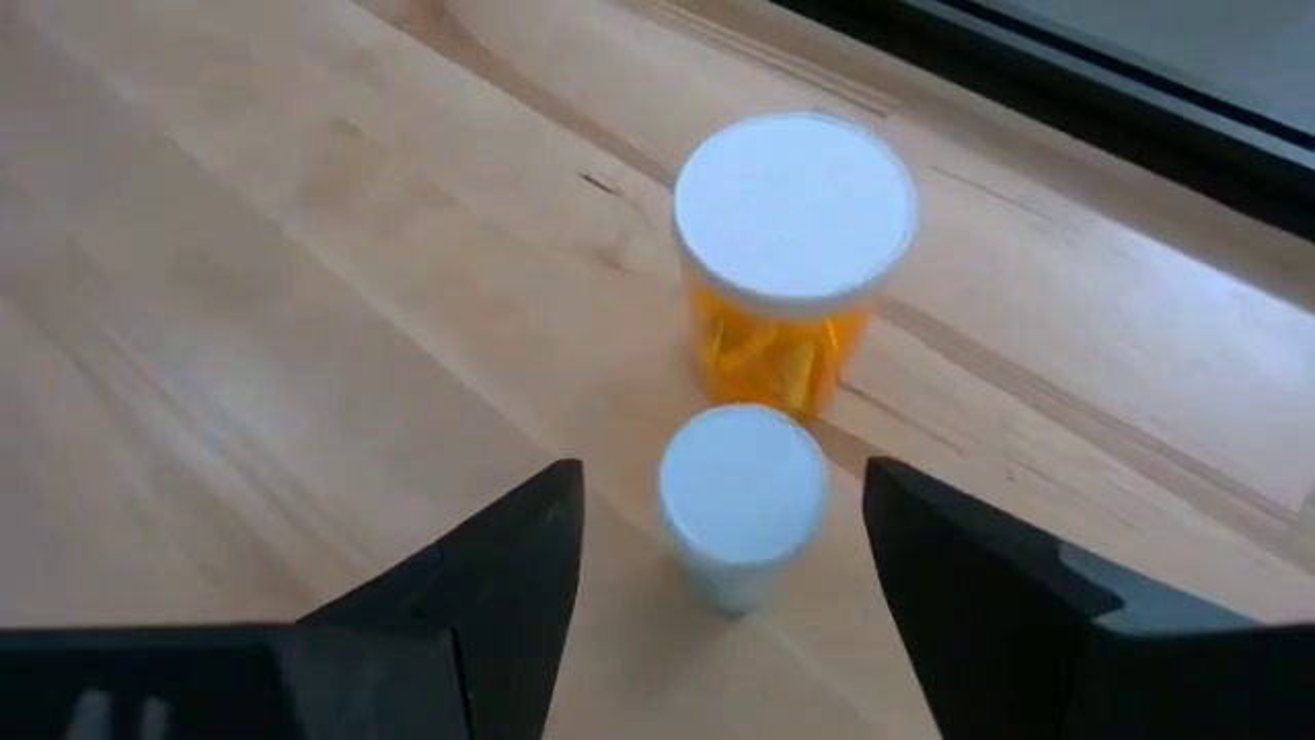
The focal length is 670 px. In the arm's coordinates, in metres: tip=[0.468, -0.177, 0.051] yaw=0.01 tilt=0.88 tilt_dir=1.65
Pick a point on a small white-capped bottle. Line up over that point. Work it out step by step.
Small white-capped bottle: pixel (742, 504)
Where the gripper would land: (737, 494)
Offset right in the image: about 0.001 m
Offset up in the image: about -0.002 m
Image right, in the arm's axes = (cos(yaw), sin(yaw)) = (cos(0.01), sin(0.01)) = (1.000, 0.010)
Image up, in the arm's axes = (-sin(yaw), cos(yaw)) = (-0.010, 1.000)
Move = offset right * image right + offset up * image up = 0.001 * (1.000, 0.010) + (-0.002) * (-0.010, 1.000) = (0.001, -0.002) m
Target = tip + move = (0.468, -0.177) + (0.001, -0.002) = (0.469, -0.179) m
Length of the move = sqrt(0.001^2 + (-0.002)^2) = 0.002 m
Lined up before the move (within 0.02 m)? 0.002 < 0.02, so yes
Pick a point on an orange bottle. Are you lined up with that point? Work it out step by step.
Orange bottle: pixel (792, 260)
Where the gripper would land: (737, 494)
Offset right in the image: about 0.011 m
Offset up in the image: about 0.036 m
Image right, in the arm's axes = (cos(yaw), sin(yaw)) = (cos(0.01), sin(0.01)) = (1.000, 0.010)
Image up, in the arm's axes = (-sin(yaw), cos(yaw)) = (-0.010, 1.000)
Move = offset right * image right + offset up * image up = 0.011 * (1.000, 0.010) + 0.036 * (-0.010, 1.000) = (0.011, 0.036) m
Target = tip + move = (0.468, -0.177) + (0.011, 0.036) = (0.479, -0.141) m
Length of the move = sqrt(0.011^2 + 0.036^2) = 0.038 m
Lined up (within 0.02 m)? 0.038 >= 0.02, so no
